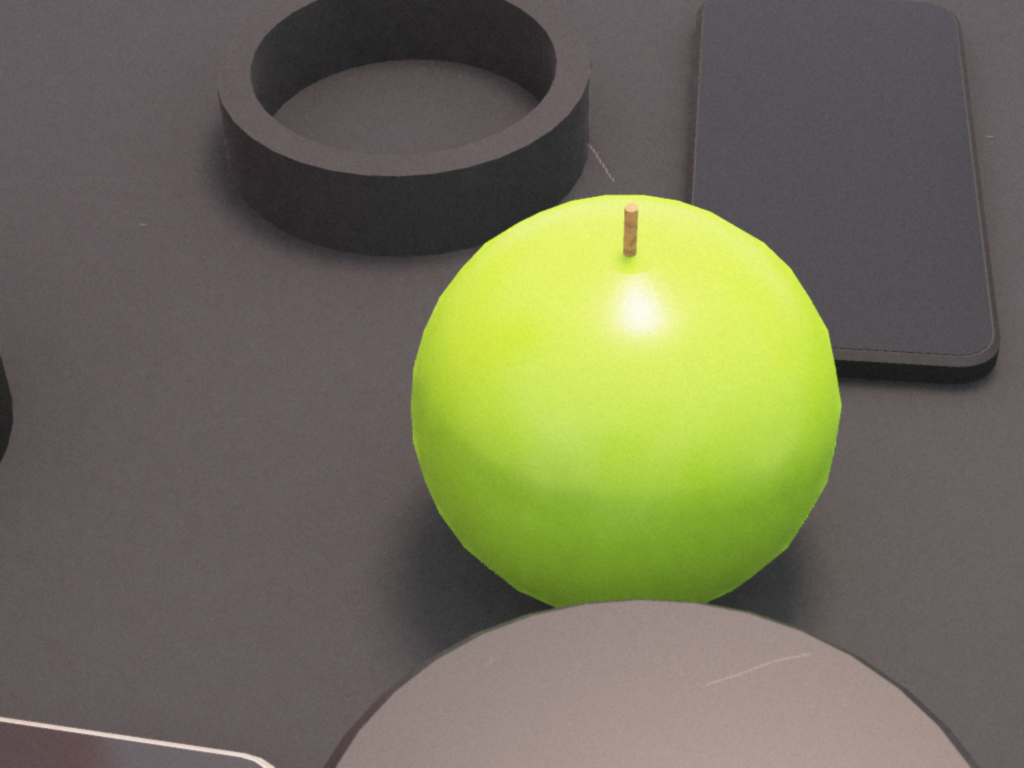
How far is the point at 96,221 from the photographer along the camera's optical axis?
466 mm

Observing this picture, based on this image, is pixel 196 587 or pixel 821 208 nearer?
pixel 196 587

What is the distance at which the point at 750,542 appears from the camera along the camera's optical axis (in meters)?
0.338

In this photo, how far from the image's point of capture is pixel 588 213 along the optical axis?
349mm

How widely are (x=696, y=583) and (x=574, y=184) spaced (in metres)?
0.159

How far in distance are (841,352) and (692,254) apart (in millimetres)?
89

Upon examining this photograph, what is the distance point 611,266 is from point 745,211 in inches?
4.95

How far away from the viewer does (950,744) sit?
0.649 ft

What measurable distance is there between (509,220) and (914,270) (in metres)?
0.096

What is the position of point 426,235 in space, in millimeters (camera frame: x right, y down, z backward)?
(-20, -35, -451)

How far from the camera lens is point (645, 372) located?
32.3cm

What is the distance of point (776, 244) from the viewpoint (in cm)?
44.3

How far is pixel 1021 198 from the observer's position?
0.468m

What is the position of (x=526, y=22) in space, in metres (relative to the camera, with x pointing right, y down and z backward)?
(0.004, -0.093, -0.490)

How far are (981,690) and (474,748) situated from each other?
0.186 metres

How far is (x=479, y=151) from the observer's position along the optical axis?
0.445m

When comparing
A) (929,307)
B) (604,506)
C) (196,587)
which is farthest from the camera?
(929,307)

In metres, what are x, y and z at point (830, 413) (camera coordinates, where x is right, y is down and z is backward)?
(0.058, 0.005, -0.345)

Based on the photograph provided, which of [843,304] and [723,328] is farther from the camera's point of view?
[843,304]

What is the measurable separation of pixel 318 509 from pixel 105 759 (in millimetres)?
76

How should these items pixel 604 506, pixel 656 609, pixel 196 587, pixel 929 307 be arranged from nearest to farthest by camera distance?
pixel 656 609 → pixel 604 506 → pixel 196 587 → pixel 929 307

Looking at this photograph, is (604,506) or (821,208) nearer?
(604,506)

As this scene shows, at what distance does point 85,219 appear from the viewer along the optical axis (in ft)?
1.532
